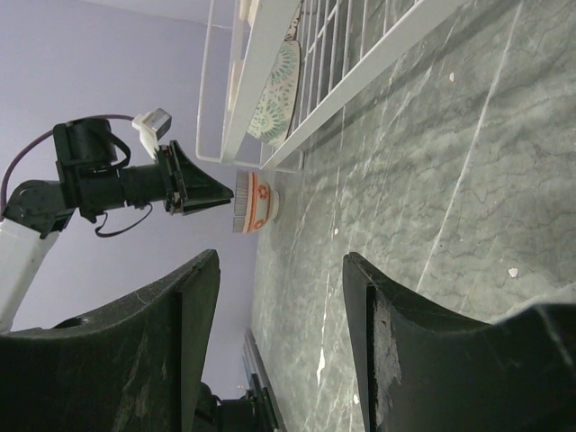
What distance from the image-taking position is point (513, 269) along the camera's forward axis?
5.47 inches

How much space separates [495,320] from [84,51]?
3.068 feet

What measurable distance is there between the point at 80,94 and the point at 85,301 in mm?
464

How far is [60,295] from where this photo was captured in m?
0.774

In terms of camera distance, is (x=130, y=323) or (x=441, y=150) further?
(x=441, y=150)

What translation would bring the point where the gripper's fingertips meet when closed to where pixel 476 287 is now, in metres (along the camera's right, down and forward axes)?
(0.084, 0.016, 0.007)

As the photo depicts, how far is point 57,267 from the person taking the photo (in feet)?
2.534

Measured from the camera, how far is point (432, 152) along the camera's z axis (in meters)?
0.200

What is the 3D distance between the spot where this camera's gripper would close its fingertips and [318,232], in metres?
0.244

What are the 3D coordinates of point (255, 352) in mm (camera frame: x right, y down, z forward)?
(-80, 281, 715)

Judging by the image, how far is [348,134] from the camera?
0.329m

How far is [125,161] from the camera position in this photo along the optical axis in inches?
19.93

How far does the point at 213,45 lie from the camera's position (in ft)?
2.770

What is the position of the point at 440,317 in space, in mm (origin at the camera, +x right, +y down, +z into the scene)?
(32, 23, 76)

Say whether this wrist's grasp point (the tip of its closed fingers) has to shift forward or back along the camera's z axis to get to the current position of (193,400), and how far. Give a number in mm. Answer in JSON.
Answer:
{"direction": "back", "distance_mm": 40}

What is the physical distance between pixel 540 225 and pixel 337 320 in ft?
0.696

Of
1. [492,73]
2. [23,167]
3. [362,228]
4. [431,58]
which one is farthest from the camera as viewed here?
[23,167]

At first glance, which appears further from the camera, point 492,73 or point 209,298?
point 492,73

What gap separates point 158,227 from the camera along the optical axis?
2.687 ft

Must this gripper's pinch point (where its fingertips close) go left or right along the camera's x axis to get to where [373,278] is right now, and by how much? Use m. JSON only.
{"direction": "right", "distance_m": 0.027}

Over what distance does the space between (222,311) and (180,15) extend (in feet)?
2.299

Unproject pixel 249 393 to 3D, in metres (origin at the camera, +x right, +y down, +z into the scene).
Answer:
(-0.082, 0.328, 0.640)

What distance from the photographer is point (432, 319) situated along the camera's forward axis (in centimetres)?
7.5

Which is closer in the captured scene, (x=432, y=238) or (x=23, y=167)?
(x=432, y=238)

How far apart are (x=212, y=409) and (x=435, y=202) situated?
508 mm

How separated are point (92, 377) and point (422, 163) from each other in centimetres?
19.4

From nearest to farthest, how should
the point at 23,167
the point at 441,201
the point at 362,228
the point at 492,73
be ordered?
the point at 492,73, the point at 441,201, the point at 362,228, the point at 23,167
